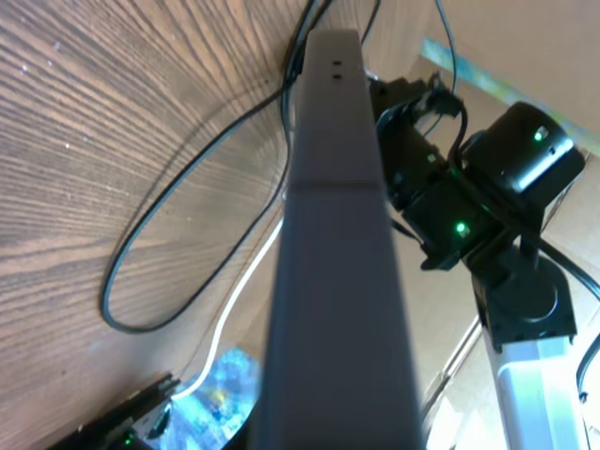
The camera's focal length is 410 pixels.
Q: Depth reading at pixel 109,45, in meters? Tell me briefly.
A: Roughly 0.176 meters from the viewpoint.
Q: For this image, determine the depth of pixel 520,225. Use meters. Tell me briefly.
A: Around 0.279 meters.
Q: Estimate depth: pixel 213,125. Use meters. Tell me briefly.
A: Roughly 0.286 meters.
